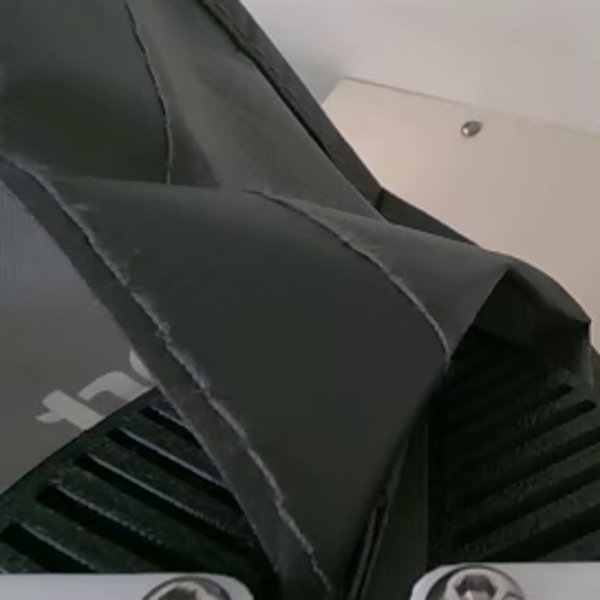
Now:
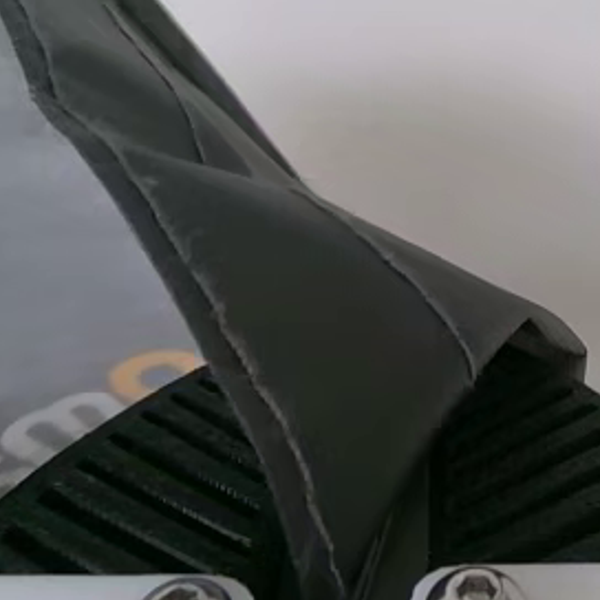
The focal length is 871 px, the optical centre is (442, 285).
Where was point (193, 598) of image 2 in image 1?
on the gripper
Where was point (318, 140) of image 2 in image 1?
out of view
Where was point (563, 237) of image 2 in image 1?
out of view
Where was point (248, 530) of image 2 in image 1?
on the gripper
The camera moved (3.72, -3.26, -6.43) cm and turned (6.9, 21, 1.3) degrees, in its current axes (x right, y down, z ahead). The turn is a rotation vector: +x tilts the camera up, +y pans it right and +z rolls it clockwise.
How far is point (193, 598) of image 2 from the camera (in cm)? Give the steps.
Match in image 1: it moves with the camera, so can't triangulate
Estimated depth ~ 6.7 cm
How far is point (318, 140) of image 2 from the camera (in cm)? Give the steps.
Match in image 1: out of view, so can't triangulate
Estimated depth ~ 44.3 cm
